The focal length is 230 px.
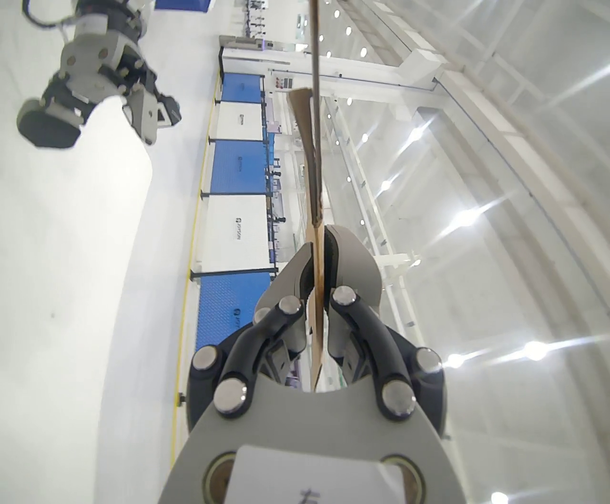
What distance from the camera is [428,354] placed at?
7.1 centimetres

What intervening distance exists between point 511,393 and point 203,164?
616.3cm

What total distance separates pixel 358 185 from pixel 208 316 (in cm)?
423.1

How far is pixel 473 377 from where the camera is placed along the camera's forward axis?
136.97 inches

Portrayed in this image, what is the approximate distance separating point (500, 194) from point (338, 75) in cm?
331.7

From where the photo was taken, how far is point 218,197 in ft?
12.95

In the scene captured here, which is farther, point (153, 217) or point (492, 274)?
point (492, 274)

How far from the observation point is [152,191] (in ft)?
7.31

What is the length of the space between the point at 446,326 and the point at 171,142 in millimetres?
5071

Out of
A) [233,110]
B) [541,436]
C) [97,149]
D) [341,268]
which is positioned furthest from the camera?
[233,110]

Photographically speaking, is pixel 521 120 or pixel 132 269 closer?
pixel 132 269

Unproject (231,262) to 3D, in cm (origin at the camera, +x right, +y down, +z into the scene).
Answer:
(-122.0, 32.3, 338.3)

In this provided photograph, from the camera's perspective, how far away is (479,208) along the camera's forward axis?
3429mm

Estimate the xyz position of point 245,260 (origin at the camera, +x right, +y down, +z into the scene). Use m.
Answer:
(-1.019, 0.289, 3.420)

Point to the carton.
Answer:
(313,143)

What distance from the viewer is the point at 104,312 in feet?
1.52

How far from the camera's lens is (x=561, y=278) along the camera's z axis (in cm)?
266.4

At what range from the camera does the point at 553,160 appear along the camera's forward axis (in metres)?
2.82
